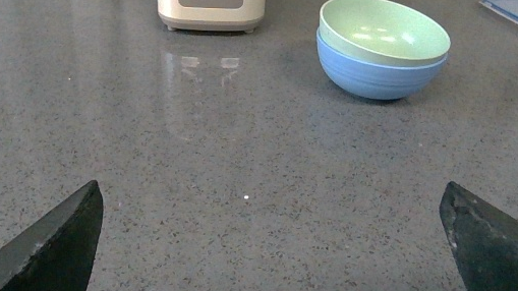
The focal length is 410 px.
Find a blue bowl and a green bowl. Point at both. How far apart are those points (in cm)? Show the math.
Blue bowl: at (378, 74), depth ≈ 38.9 cm
Green bowl: at (383, 30), depth ≈ 48.6 cm
Offset across the image ≈ 7.5 cm
Depth offset = 48.6 − 38.9 = 9.7 cm
Distance = √(offset across the image² + depth offset²) = √(7.5² + 9.7²) = 12.3 cm
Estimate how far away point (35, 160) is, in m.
0.34
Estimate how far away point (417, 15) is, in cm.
45.5
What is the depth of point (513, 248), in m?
0.08
